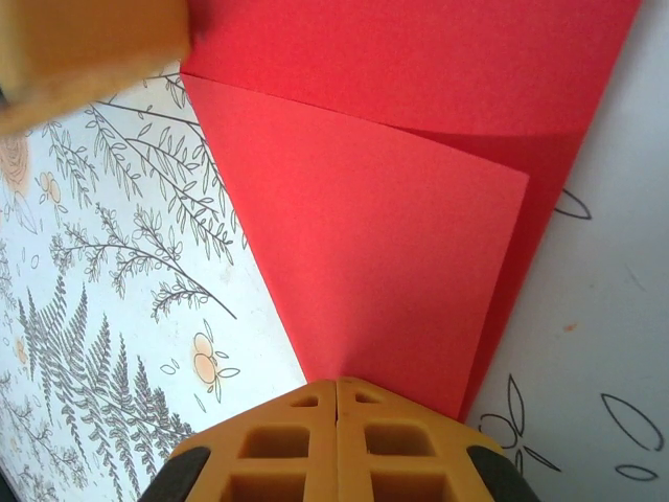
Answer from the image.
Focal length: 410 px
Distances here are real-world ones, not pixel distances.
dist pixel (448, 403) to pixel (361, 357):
1.9 cm.
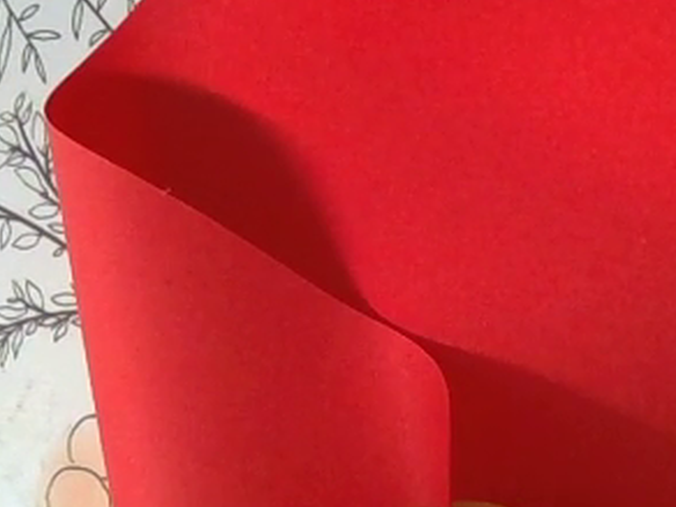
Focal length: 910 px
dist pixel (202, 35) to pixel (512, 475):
6.6 cm.
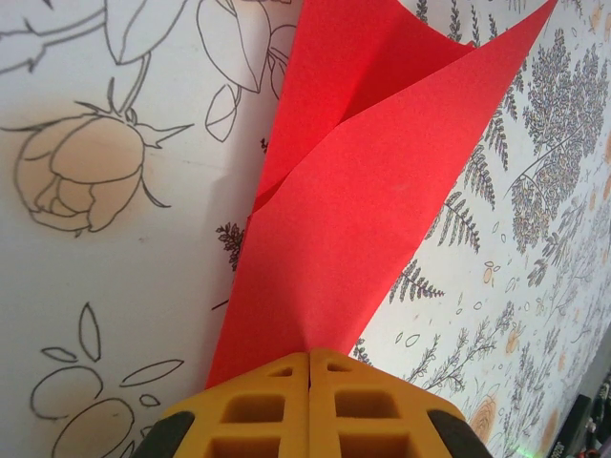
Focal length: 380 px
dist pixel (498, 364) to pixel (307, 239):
17.1 cm.
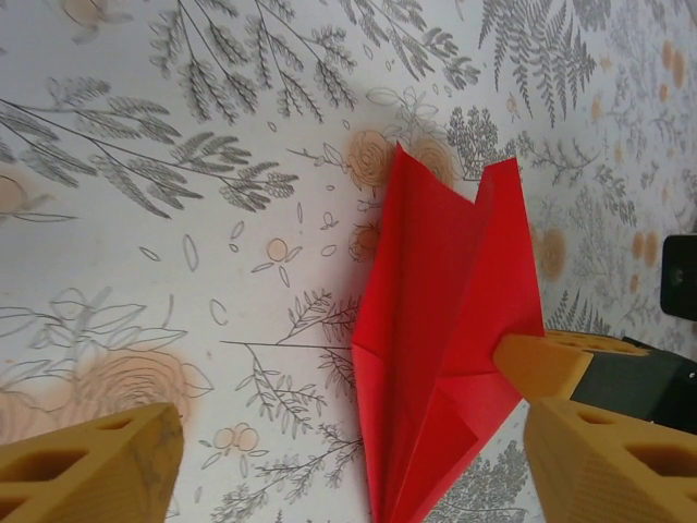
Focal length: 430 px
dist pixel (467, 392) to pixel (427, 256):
7.2 cm.
